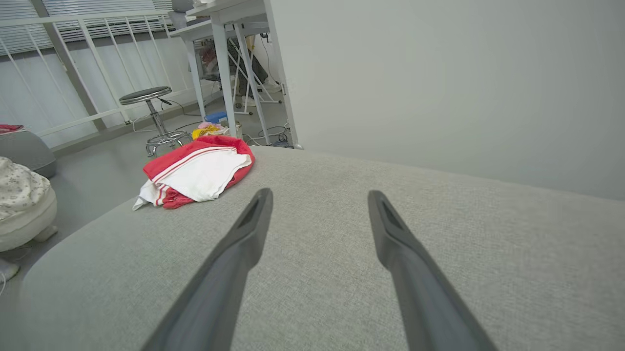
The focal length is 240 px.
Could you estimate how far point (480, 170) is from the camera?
1.803 ft

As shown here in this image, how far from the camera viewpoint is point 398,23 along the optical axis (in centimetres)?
50.7

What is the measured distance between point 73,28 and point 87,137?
3.453ft

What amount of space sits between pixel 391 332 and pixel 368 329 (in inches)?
0.69

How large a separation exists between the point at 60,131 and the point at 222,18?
7.761ft

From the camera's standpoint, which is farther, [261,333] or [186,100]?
[186,100]

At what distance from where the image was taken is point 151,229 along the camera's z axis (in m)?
0.358

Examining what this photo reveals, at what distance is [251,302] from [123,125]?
322.2 centimetres

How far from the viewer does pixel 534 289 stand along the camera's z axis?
18.9 centimetres

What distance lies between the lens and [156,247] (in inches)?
12.62

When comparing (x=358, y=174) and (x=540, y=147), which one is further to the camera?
(x=540, y=147)

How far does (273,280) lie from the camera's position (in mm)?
242

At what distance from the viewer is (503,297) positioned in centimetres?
18.9

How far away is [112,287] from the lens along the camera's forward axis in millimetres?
279

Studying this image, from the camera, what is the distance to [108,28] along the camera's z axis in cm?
229.3

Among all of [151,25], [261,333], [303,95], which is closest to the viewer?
[261,333]

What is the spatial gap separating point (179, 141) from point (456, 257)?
6.472 feet

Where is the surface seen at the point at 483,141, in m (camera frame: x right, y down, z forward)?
(0.379, -0.074, 0.520)

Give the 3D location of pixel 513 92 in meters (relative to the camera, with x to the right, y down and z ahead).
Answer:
(0.390, -0.158, 0.449)

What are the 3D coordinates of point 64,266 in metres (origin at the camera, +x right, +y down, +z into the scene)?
(-0.361, 0.135, 0.332)

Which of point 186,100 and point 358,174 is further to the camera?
point 186,100

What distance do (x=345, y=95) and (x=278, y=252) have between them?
0.524 metres

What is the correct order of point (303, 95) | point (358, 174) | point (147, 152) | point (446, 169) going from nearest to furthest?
point (358, 174) → point (446, 169) → point (303, 95) → point (147, 152)
